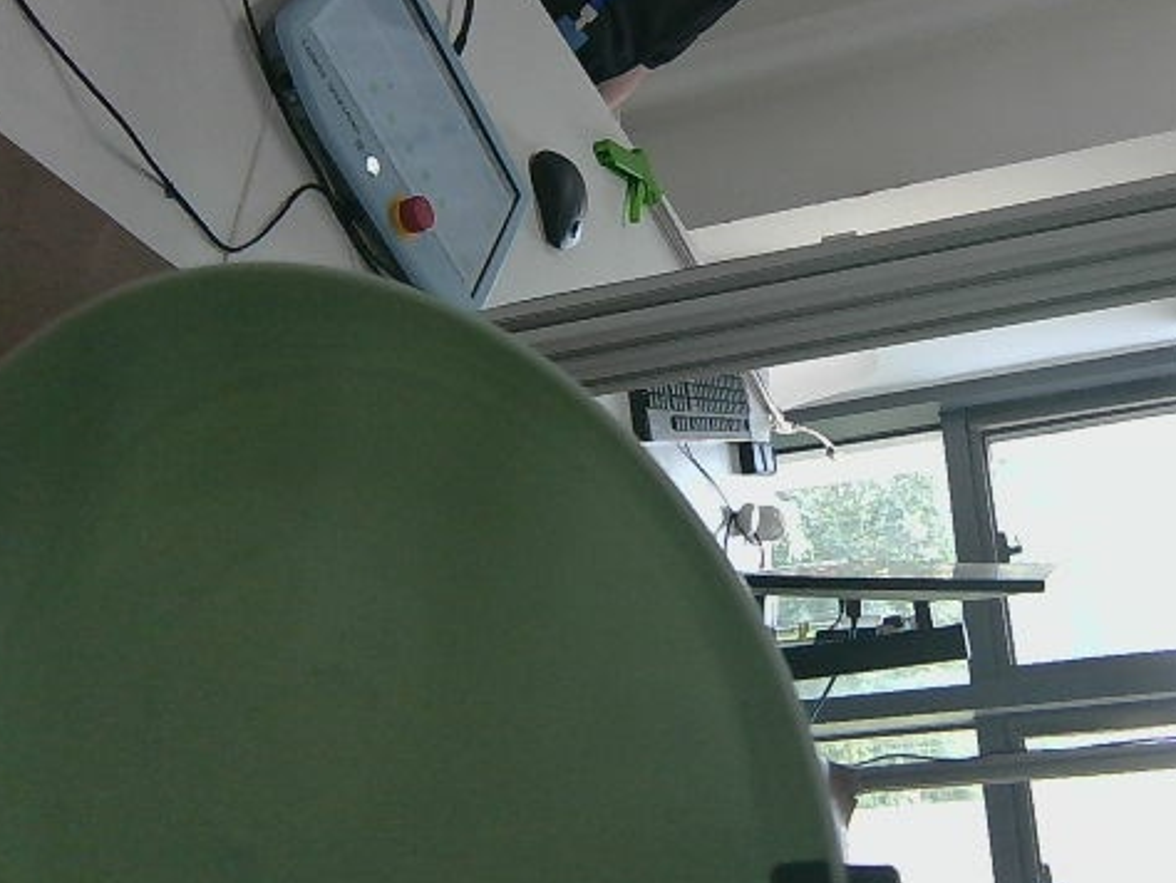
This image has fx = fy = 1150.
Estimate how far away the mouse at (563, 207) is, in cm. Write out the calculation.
True span ≈ 10.0 cm
Endpoints: (550, 151), (572, 243)
Span in the image = √((572 − 550)² + (243 − 151)²) = 95 px
Depth = focal length × true span ÷ span in the image = 1150 × 10.0 ÷ 95 = 121.1 cm
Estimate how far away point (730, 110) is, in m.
2.699
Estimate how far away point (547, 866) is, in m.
0.204
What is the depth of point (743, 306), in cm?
55.3
